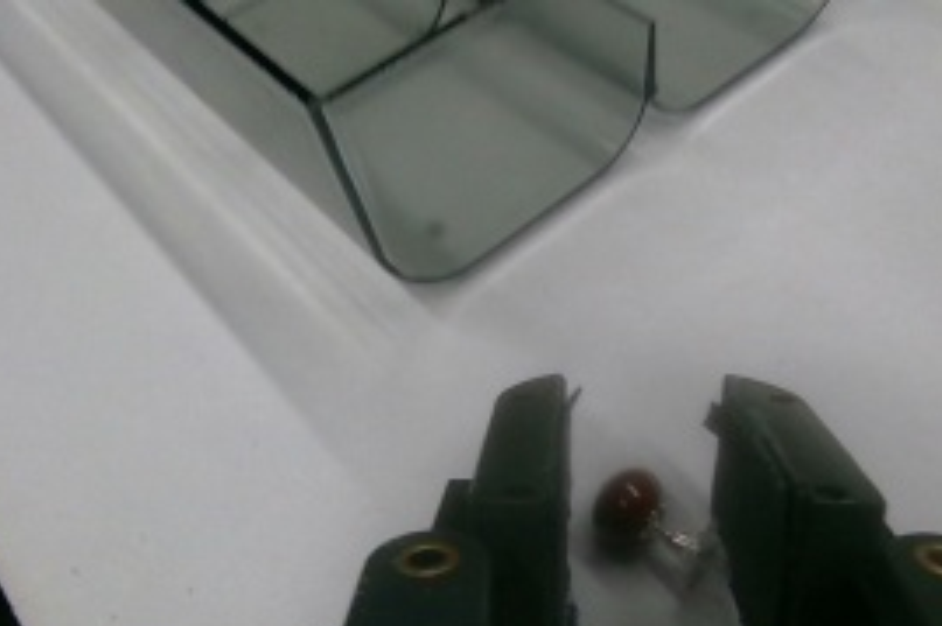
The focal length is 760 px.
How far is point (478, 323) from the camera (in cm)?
13.2
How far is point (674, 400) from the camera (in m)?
0.12
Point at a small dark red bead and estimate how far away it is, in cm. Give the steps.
Position in the image: (628, 501)
Opposite edges: (626, 470), (626, 540)
Span in the image = 540 - 470 = 70 px
Actual span ≈ 1.0 cm
Distance from the camera = focal length × actual span / span in the image = 760 × 1.0 / 70 = 10.9 cm
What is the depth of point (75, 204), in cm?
15.7
